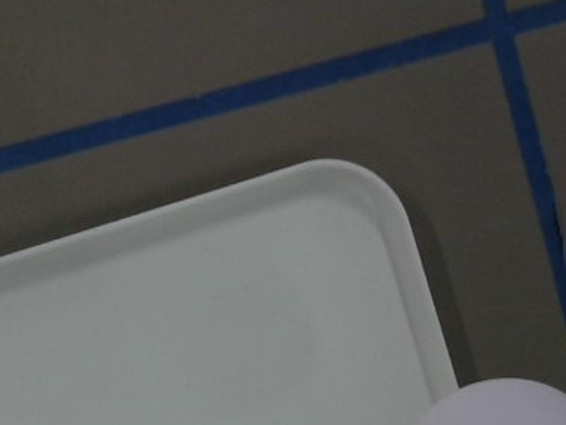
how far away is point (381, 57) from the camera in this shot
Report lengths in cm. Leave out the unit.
29.8
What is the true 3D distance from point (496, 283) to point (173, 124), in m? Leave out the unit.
0.154
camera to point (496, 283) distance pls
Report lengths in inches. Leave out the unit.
11.5
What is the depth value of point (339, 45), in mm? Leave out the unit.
299
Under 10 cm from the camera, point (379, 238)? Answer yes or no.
no
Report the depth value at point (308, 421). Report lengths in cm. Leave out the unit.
28.8
